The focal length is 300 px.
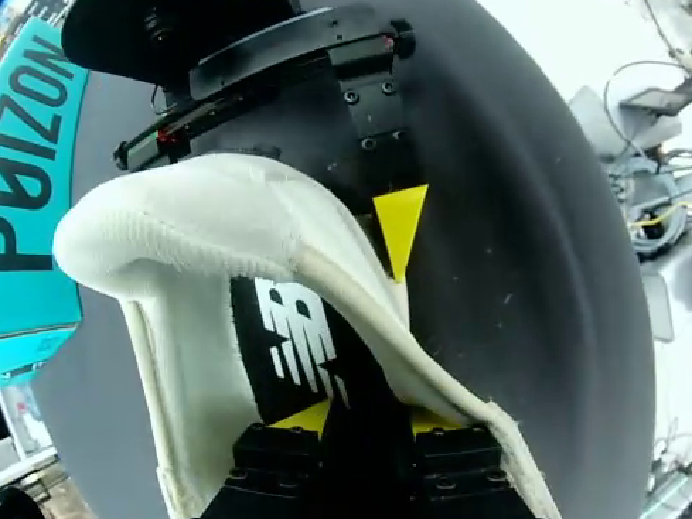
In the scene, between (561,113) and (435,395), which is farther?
(561,113)

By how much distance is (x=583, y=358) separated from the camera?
4.67 inches

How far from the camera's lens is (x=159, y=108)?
109mm

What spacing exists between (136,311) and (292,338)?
0.063 m

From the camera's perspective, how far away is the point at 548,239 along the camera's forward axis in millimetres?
128

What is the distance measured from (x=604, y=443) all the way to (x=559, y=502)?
5.2 centimetres

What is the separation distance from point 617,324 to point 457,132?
0.472 feet

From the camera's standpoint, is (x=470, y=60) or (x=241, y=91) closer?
(x=241, y=91)

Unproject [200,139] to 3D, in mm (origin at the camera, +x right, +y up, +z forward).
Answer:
(-96, 80, 168)

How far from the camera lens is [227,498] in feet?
0.175

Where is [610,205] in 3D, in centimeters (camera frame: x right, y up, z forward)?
(15.2, 3.6, 12.1)

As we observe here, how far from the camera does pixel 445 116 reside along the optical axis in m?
0.142

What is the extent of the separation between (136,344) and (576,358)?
0.195 meters

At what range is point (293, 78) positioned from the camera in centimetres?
10.8

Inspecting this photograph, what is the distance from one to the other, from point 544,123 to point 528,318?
4.42 inches

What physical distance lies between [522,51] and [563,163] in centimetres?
8.6

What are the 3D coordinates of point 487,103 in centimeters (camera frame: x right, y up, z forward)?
(7.7, 9.0, 13.8)

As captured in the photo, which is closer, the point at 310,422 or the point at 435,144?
the point at 310,422

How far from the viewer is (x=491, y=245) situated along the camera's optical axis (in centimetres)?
13.3

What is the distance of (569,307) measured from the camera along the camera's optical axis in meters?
0.123

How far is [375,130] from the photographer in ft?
0.324

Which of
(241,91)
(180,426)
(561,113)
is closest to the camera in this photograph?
(180,426)

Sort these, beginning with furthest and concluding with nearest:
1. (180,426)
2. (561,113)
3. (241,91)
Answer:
(561,113), (241,91), (180,426)
